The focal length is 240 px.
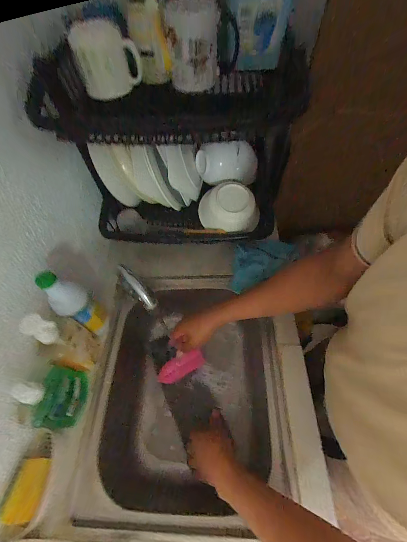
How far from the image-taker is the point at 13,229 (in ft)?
1.294

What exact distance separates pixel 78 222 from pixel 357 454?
0.633 metres

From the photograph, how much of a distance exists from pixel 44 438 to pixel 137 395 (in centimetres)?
27.2

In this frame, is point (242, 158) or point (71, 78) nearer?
point (71, 78)

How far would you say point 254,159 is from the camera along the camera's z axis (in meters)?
0.602

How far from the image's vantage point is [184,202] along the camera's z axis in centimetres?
60.3

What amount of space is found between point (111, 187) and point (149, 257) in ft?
0.615

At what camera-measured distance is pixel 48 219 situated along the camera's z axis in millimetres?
475

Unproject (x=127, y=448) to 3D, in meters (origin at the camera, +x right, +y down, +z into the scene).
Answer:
(-0.185, 0.434, 0.580)

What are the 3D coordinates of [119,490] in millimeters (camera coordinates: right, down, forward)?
(-183, 482, 522)

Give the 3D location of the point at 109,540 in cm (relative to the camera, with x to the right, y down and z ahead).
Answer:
(-14.8, 42.4, 37.3)

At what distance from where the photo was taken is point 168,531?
0.382m

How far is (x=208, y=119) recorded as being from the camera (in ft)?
1.518

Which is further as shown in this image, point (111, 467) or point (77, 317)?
point (111, 467)

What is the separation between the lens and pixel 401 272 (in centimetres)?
20.0

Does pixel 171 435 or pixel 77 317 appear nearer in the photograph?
pixel 77 317

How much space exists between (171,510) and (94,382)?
1.051 feet

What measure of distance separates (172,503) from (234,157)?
0.799 meters

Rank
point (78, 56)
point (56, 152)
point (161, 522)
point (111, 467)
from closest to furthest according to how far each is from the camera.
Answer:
point (78, 56) < point (161, 522) < point (56, 152) < point (111, 467)

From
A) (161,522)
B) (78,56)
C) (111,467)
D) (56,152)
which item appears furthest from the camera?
(111,467)

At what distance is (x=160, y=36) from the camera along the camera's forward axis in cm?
33.7

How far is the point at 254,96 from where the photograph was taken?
397 millimetres

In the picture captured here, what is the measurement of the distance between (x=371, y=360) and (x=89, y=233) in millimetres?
596
